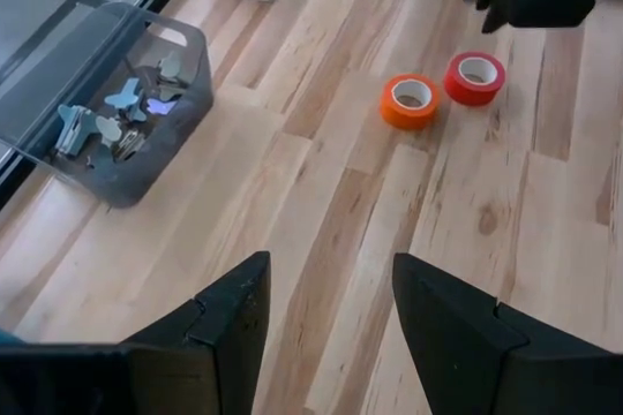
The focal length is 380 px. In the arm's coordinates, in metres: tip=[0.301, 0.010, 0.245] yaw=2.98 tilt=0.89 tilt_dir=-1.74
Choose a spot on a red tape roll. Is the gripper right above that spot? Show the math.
Red tape roll: pixel (474, 76)
Going straight down, the gripper lands at: (307, 380)
Offset right in the image ≈ 0.198 m
Offset up in the image ≈ 0.321 m
Image right, in the arm's axes = (cos(yaw), sin(yaw)) = (cos(2.98), sin(2.98)) = (-0.987, 0.161)
Image up, in the arm's axes = (-sin(yaw), cos(yaw)) = (-0.161, -0.987)
Move = offset right * image right + offset up * image up = 0.198 * (-0.987, 0.161) + 0.321 * (-0.161, -0.987) = (-0.247, -0.285) m
New position = tip + move = (0.301, 0.010) + (-0.247, -0.285) = (0.054, -0.275) m
Length of the move = sqrt((-0.247)^2 + (-0.285)^2) = 0.377 m
Lined up (within 0.02 m)? 0.377 >= 0.02, so no
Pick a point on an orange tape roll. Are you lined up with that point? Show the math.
Orange tape roll: pixel (410, 98)
Going straight down, the gripper lands at: (307, 380)
Offset right in the image ≈ 0.119 m
Offset up in the image ≈ 0.291 m
Image right, in the arm's axes = (cos(yaw), sin(yaw)) = (cos(2.98), sin(2.98)) = (-0.987, 0.161)
Image up, in the arm's axes = (-sin(yaw), cos(yaw)) = (-0.161, -0.987)
Move = offset right * image right + offset up * image up = 0.119 * (-0.987, 0.161) + 0.291 * (-0.161, -0.987) = (-0.164, -0.268) m
New position = tip + move = (0.301, 0.010) + (-0.164, -0.268) = (0.137, -0.258) m
Length of the move = sqrt((-0.164)^2 + (-0.268)^2) = 0.314 m
Lined up (within 0.02 m)? 0.314 >= 0.02, so no
